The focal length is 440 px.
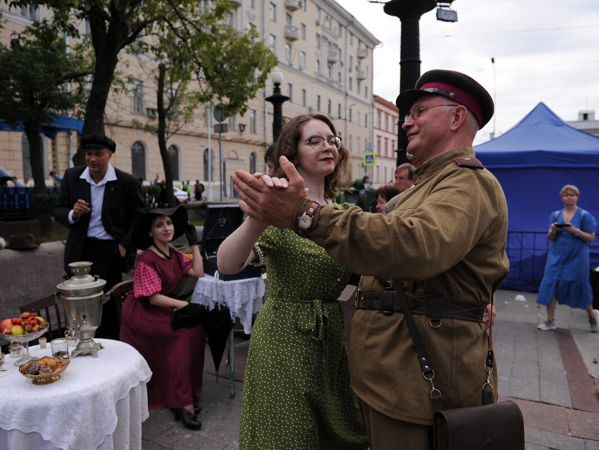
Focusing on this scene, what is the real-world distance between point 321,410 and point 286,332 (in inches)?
14.1

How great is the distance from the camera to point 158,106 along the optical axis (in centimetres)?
1501

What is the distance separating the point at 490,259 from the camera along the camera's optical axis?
141cm

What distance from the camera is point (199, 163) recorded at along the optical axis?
30.4 metres

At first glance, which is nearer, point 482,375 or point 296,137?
point 482,375

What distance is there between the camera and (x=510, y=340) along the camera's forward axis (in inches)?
217

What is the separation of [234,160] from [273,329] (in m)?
27.1

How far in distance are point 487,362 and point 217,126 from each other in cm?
1162

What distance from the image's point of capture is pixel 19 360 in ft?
8.54

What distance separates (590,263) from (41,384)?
8491 millimetres

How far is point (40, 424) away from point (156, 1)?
801 cm

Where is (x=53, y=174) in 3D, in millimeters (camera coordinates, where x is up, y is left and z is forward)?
(2080, 10233, 18197)

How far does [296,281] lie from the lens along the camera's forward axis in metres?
1.88

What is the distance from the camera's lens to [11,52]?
31.6ft

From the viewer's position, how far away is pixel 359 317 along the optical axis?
63.8 inches

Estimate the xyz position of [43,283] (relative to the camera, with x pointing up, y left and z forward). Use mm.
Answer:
(-669, 2958, 5062)

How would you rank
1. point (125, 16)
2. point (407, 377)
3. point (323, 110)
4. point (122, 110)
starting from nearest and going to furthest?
point (407, 377) → point (125, 16) → point (122, 110) → point (323, 110)

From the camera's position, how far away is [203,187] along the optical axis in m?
27.5

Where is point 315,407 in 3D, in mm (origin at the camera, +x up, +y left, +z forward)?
(-766, -66, 1861)

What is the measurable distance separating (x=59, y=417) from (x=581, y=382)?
448 centimetres

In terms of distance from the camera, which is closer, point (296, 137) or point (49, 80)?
point (296, 137)

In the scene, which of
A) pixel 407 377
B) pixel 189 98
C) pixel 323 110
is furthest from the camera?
pixel 323 110
